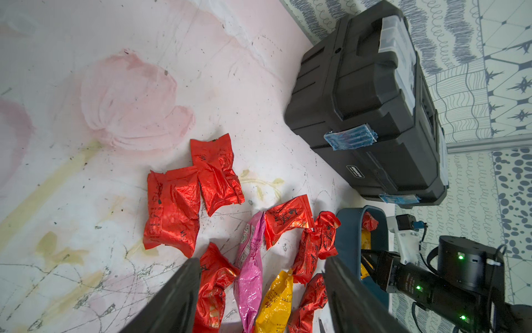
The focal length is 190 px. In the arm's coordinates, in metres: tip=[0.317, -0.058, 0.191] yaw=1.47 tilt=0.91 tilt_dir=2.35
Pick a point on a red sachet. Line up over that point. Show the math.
Red sachet: at (172, 223)
Where the gripper would land: (181, 233)
Error right in the image ≈ -0.009 m
Error up in the image ≈ 0.010 m
Image right, in the arm's axes = (cos(yaw), sin(yaw)) = (cos(1.47), sin(1.47)) = (0.101, 0.995)
Image up, in the arm's axes = (-sin(yaw), cos(yaw)) = (-0.995, 0.101)
Move = error right × image right + error up × image up = -0.009 × (0.101, 0.995) + 0.010 × (-0.995, 0.101) = (-0.011, -0.008) m
Goal = tip + move = (0.317, -0.058) + (-0.011, -0.008) = (0.306, -0.066) m
Distance to move = √((-0.011)² + (-0.008)²) = 0.014 m
Lined up before moving (within 0.02 m)? 0.014 < 0.02, so yes
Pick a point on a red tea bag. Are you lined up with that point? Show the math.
Red tea bag: at (219, 272)
Where the gripper would land: (181, 233)
Error right in the image ≈ 0.047 m
Error up in the image ≈ -0.047 m
Image right, in the arm's axes = (cos(yaw), sin(yaw)) = (cos(1.47), sin(1.47)) = (0.101, 0.995)
Image up, in the arm's axes = (-sin(yaw), cos(yaw)) = (-0.995, 0.101)
Move = error right × image right + error up × image up = 0.047 × (0.101, 0.995) + (-0.047) × (-0.995, 0.101) = (0.052, 0.042) m
Goal = tip + move = (0.317, -0.058) + (0.052, 0.042) = (0.369, -0.016) m
Distance to move = √(0.052² + 0.042²) = 0.067 m
Lined up (within 0.02 m)? 0.067 ≥ 0.02, so no
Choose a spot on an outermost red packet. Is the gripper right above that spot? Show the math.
Outermost red packet: at (314, 296)
Where the gripper would land: (181, 233)
Error right in the image ≈ 0.244 m
Error up in the image ≈ -0.128 m
Image right, in the arm's axes = (cos(yaw), sin(yaw)) = (cos(1.47), sin(1.47)) = (0.101, 0.995)
Image up, in the arm's axes = (-sin(yaw), cos(yaw)) = (-0.995, 0.101)
Move = error right × image right + error up × image up = 0.244 × (0.101, 0.995) + (-0.128) × (-0.995, 0.101) = (0.152, 0.230) m
Goal = tip + move = (0.317, -0.058) + (0.152, 0.230) = (0.469, 0.172) m
Distance to move = √(0.152² + 0.230²) = 0.276 m
Lined up (within 0.02 m)? 0.276 ≥ 0.02, so no
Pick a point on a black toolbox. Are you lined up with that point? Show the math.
Black toolbox: at (348, 93)
Where the gripper would land: (181, 233)
Error right in the image ≈ 0.180 m
Error up in the image ≈ 0.170 m
Image right, in the arm's axes = (cos(yaw), sin(yaw)) = (cos(1.47), sin(1.47)) = (0.101, 0.995)
Image up, in the arm's axes = (-sin(yaw), cos(yaw)) = (-0.995, 0.101)
Move = error right × image right + error up × image up = 0.180 × (0.101, 0.995) + 0.170 × (-0.995, 0.101) = (-0.151, 0.196) m
Goal = tip + move = (0.317, -0.058) + (-0.151, 0.196) = (0.166, 0.138) m
Distance to move = √((-0.151)² + 0.196²) = 0.247 m
Lined up (within 0.02 m)? 0.247 ≥ 0.02, so no
